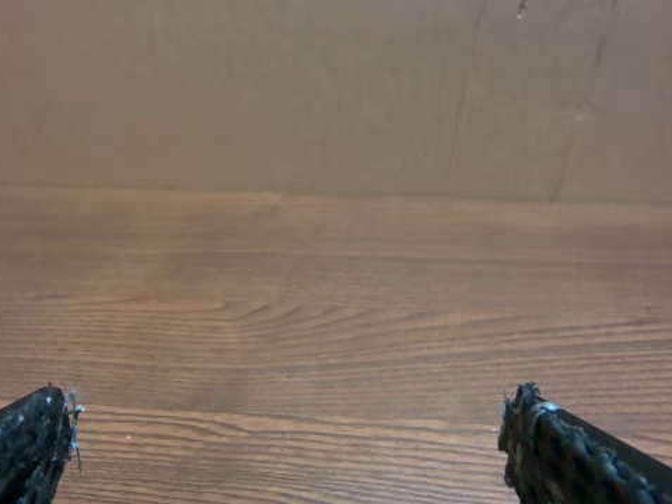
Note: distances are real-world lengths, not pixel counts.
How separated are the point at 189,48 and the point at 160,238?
23.4cm

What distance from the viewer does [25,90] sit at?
546mm

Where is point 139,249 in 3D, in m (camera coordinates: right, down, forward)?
(-0.210, -0.002, 0.468)

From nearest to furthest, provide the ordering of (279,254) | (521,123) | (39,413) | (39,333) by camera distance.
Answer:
(39,413) → (39,333) → (279,254) → (521,123)

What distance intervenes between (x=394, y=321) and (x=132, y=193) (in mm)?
407

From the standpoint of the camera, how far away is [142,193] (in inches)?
23.44

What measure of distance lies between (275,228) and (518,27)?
0.36 metres

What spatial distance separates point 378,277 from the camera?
0.45 metres

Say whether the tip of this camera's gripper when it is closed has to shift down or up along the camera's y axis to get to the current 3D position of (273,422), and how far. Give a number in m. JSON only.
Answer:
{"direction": "down", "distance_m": 0.077}

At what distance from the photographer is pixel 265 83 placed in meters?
0.55

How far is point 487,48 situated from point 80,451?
561mm

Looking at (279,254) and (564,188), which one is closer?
(279,254)

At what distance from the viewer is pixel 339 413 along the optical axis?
0.30 m

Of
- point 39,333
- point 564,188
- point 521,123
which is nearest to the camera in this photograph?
point 39,333

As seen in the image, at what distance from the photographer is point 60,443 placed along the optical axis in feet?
0.29

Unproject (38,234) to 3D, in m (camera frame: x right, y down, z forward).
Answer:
(-0.339, -0.020, 0.487)

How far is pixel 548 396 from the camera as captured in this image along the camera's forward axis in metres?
0.33

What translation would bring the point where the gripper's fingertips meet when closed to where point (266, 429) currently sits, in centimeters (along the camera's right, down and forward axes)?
(-3.5, 7.9, 19.3)

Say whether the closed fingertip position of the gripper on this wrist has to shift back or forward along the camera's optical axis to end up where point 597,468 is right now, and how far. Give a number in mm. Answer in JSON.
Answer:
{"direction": "back", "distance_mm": 21}

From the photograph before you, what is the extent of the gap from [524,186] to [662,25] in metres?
0.22

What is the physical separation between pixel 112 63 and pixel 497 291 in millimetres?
512

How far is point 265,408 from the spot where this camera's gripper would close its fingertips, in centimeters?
22.2

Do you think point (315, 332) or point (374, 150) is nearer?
point (315, 332)

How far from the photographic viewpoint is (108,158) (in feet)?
1.94

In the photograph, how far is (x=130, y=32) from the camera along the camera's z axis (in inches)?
20.45

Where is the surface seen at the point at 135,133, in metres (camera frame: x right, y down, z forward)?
(-0.265, -0.156, 0.577)

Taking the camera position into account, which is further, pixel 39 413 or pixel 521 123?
pixel 521 123
